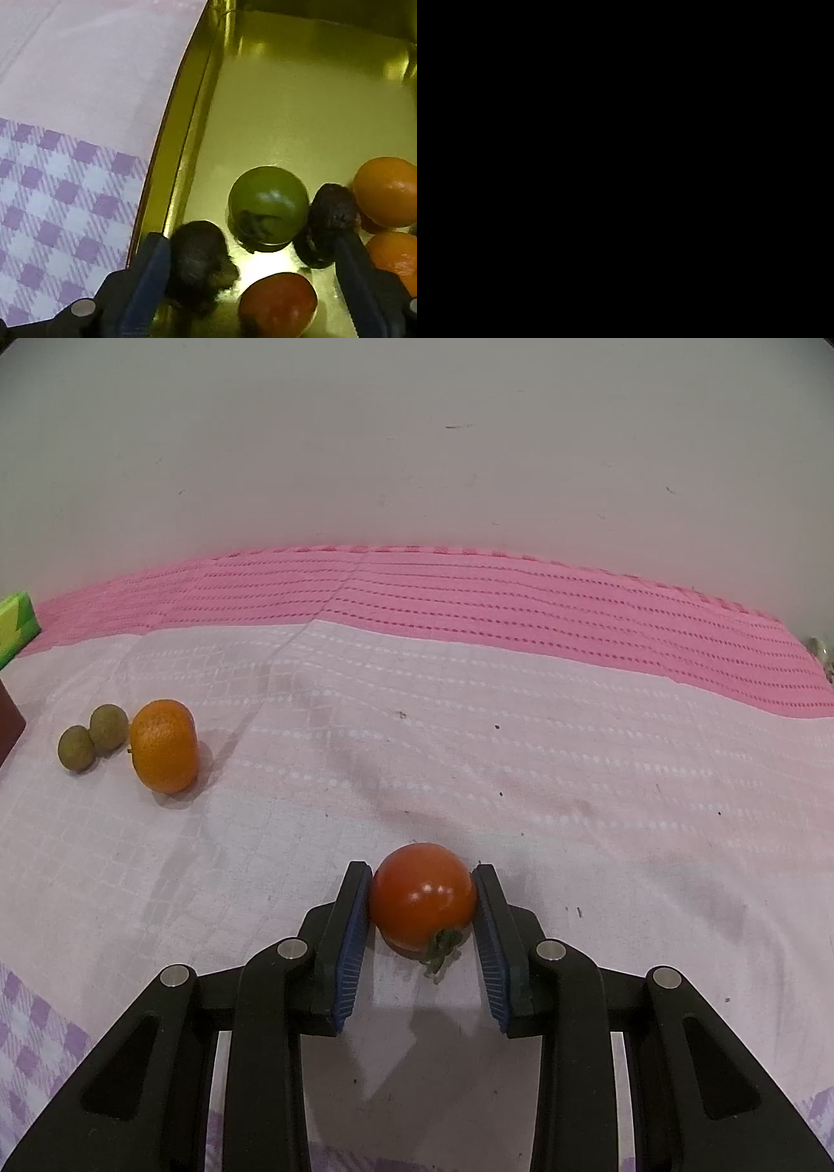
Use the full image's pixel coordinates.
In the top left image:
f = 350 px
### camera to the dark fruit at pixel (199, 263) distance pls
Reply in plain English.
From where the picture was taken, the dark fruit at pixel (199, 263) is about 13.3 centimeters away.

### how far away is the spot at (179, 199) from the camera in this shot
Reply in plain English.
The camera sees the spot at (179, 199) at a depth of 18.2 centimeters.

### I need the actual distance from the spot at (263, 125) to the dark fruit at pixel (199, 263), not the on-screen one. Reply in plain English.
The distance from the spot at (263, 125) to the dark fruit at pixel (199, 263) is 10.0 centimeters.

